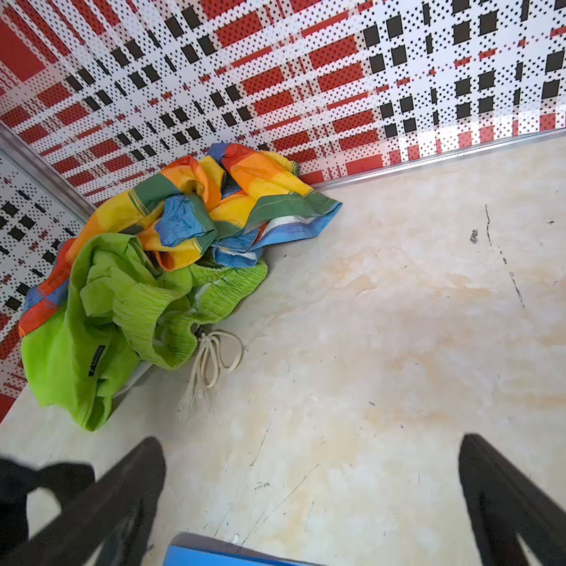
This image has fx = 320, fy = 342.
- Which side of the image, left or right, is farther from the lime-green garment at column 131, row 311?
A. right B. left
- A
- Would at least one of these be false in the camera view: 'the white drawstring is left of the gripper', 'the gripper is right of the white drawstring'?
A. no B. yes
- A
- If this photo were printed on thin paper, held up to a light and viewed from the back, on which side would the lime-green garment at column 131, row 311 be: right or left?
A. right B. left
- A
